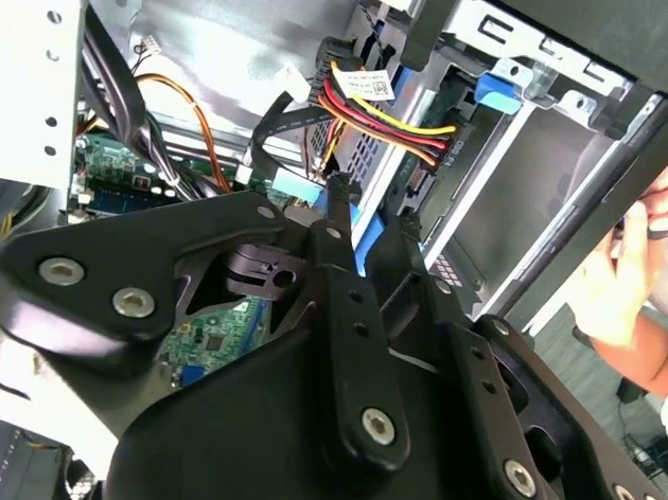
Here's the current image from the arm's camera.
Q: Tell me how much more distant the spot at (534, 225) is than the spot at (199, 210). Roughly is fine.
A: about 13 cm
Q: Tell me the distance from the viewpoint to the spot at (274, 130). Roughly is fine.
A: about 25 cm
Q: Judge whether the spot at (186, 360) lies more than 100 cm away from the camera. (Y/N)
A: N
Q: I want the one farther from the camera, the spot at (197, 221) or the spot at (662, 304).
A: the spot at (662, 304)
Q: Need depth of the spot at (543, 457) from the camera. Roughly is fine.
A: about 9 cm
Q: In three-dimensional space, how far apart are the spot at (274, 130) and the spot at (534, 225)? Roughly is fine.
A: about 16 cm
